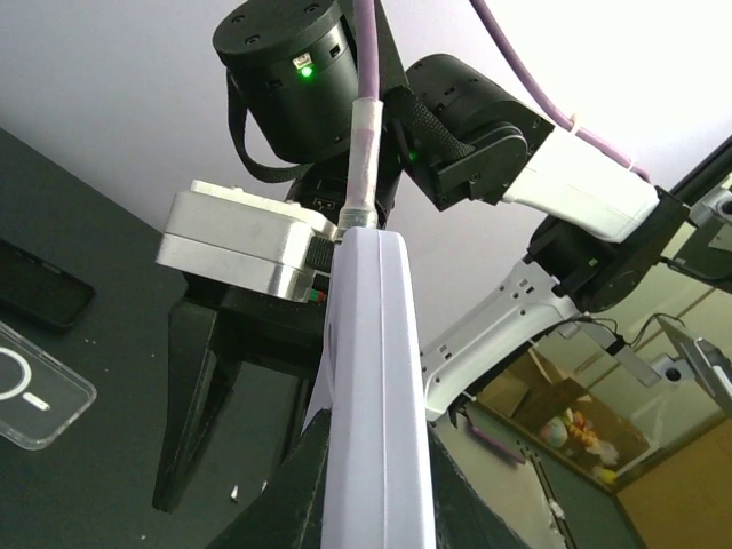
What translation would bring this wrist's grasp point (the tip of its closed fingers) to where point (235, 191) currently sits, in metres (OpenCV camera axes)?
(-0.039, -0.058, 0.034)

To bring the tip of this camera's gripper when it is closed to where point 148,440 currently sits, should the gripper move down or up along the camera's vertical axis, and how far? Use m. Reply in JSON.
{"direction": "down", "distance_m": 0.119}

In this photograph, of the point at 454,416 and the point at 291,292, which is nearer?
the point at 291,292

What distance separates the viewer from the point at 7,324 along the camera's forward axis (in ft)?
1.336

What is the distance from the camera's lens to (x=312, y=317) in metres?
0.179

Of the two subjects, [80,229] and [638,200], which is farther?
[80,229]

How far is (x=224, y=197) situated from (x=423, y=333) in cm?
72.2

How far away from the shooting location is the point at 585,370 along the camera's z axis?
115.48 inches

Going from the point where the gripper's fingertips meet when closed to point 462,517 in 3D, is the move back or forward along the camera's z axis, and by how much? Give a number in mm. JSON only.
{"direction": "back", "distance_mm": 41}

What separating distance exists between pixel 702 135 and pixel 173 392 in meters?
0.824

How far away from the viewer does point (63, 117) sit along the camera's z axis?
0.664 metres

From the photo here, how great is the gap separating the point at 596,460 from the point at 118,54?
3.729m

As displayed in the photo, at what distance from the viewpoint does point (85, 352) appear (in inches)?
17.26

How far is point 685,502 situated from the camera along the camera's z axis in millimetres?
2927

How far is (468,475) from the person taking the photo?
0.746 metres

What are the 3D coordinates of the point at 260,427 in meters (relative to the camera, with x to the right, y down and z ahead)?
(-0.125, 0.174, 0.521)

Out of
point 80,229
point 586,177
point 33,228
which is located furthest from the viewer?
point 80,229

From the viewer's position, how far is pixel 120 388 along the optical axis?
436mm

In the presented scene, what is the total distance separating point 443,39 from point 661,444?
3635 millimetres

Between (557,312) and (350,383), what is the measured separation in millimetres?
410

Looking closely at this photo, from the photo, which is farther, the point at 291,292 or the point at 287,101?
the point at 287,101

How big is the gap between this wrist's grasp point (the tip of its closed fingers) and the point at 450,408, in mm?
828

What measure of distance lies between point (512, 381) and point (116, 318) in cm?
287.0

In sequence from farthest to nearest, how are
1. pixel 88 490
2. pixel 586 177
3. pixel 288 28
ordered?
pixel 88 490 → pixel 586 177 → pixel 288 28

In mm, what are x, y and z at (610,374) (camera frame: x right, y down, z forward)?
(1607, 641, 2950)

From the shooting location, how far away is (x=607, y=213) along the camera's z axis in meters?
0.351

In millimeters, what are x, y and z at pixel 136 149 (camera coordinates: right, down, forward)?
(-355, -198, 685)
